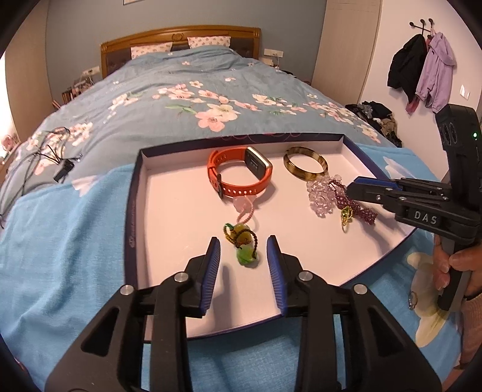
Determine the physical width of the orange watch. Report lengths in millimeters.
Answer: Approx. 64 millimetres
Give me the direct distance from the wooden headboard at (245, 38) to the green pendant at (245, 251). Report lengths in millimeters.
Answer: Approx. 2211 millimetres
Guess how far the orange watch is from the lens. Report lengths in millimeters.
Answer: Approx. 198 millimetres
